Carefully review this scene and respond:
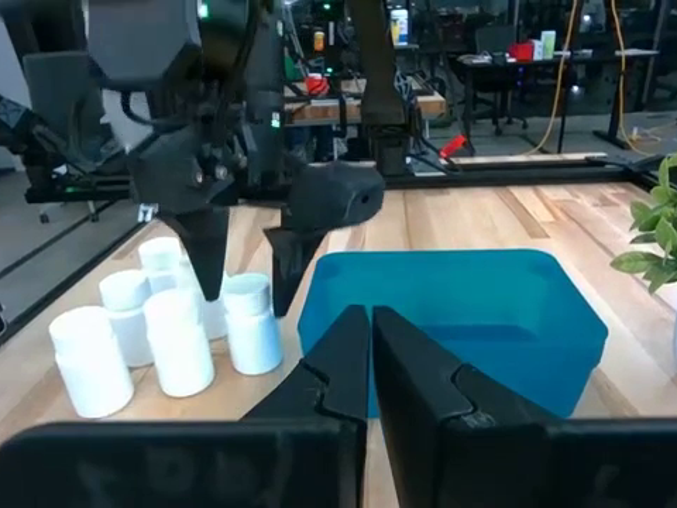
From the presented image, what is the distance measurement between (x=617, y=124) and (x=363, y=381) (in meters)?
5.395

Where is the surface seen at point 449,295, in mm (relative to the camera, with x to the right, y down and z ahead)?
(95, 36, 397)

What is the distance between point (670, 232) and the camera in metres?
0.280

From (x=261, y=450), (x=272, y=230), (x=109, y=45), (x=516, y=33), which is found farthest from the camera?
(x=516, y=33)

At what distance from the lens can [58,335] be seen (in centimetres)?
29.9

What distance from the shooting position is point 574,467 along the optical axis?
36 mm

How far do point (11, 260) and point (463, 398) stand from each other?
3.421 meters

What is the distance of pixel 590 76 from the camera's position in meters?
4.314

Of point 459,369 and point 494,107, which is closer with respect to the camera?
point 459,369

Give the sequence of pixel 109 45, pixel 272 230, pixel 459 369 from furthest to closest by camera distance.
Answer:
pixel 272 230
pixel 109 45
pixel 459 369

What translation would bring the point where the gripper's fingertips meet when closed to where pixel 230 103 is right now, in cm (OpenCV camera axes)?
(-7.5, -10.9, 16.8)

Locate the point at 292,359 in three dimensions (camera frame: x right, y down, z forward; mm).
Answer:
(-37, 85, 373)

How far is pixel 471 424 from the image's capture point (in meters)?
0.056

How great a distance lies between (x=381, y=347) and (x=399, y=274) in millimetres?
310

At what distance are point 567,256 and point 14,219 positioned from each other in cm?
406.4

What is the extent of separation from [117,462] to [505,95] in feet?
15.816

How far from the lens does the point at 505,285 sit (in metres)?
0.387

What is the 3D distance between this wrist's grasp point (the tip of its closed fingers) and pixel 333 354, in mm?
32

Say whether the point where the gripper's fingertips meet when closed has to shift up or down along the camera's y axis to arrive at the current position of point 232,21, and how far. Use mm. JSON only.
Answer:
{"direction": "up", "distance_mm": 143}

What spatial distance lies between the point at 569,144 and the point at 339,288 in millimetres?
4600

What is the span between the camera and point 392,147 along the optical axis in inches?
28.88

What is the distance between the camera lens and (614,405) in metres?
0.309

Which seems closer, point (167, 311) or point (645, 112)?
point (167, 311)

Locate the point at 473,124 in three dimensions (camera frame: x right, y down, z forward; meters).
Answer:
(1.294, -1.241, 4.427)

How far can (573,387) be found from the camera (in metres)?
0.289

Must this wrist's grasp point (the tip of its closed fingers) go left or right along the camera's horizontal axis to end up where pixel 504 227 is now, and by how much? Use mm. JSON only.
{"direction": "right", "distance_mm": 201}

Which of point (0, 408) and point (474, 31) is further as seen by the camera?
point (474, 31)
